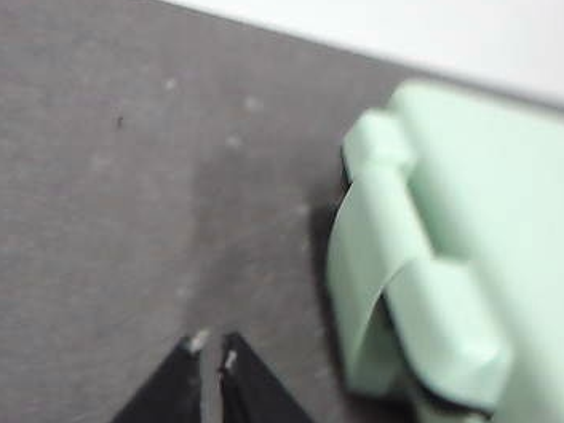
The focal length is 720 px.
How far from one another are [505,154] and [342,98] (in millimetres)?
271

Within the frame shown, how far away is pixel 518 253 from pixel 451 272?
2.9 centimetres

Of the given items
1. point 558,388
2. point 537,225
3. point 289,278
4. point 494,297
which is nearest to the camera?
point 558,388

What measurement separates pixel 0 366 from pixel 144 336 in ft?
0.202

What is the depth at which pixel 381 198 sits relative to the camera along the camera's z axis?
32.5 centimetres

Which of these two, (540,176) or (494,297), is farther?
(540,176)

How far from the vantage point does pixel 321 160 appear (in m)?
0.505

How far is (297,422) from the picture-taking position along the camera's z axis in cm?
9.2

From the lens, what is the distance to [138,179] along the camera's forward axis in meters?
0.409

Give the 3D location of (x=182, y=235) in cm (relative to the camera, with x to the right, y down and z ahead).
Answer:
(-5.2, 1.3, 37.8)

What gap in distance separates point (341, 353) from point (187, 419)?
25.0 cm

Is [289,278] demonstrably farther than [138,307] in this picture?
Yes

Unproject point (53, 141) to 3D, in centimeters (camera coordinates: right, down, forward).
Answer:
(-13.4, -4.1, 41.5)

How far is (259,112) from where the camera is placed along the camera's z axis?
0.542 metres

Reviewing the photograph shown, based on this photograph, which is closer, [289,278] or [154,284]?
[154,284]

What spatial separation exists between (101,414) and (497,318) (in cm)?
14.4

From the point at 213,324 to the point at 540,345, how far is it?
14.3 cm

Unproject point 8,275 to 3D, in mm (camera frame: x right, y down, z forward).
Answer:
(-119, 28, 309)

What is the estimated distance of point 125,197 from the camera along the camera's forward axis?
0.391 meters

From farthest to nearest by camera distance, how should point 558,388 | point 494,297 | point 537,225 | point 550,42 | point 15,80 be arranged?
point 550,42
point 15,80
point 537,225
point 494,297
point 558,388

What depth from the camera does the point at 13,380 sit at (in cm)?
26.5

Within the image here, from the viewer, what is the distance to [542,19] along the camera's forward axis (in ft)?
2.405

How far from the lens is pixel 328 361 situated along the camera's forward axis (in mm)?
333
